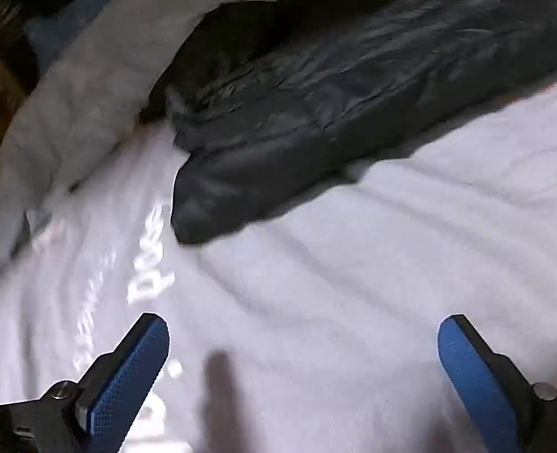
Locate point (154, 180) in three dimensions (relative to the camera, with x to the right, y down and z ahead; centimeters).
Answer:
(-11.7, -4.3, 31.2)

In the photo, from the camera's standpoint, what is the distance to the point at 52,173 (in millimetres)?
541

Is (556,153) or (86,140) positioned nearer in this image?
(556,153)

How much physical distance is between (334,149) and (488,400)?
12.5cm

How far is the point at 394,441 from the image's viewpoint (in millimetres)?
87

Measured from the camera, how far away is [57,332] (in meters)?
0.21

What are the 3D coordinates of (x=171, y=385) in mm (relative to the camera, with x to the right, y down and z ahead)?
(-48, 70, 138)

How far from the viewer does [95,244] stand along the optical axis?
11.18 inches

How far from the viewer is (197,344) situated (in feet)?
0.48

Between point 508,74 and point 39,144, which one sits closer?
point 508,74

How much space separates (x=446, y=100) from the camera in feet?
0.48

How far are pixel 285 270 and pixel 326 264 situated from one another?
1.9 cm

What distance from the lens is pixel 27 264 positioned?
1.186 ft

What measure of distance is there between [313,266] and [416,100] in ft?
0.30

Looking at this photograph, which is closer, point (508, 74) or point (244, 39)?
point (508, 74)

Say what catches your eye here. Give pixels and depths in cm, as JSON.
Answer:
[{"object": "pale blue duvet", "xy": [105, 80], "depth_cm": 56.6}]

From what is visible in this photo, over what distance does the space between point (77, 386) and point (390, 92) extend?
0.16 meters

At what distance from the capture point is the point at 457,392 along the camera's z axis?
88 mm
